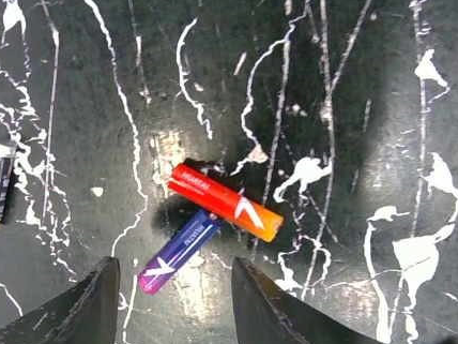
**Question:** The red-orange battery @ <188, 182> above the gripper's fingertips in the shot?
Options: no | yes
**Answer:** yes

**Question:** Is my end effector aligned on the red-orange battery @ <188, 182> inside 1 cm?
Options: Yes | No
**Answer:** No

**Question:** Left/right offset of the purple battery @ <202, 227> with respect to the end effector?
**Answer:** right: 0.9 cm

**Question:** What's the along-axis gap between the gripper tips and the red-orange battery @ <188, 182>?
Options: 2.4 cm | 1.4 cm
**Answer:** 2.4 cm

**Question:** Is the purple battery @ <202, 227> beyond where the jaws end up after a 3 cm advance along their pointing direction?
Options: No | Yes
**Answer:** No

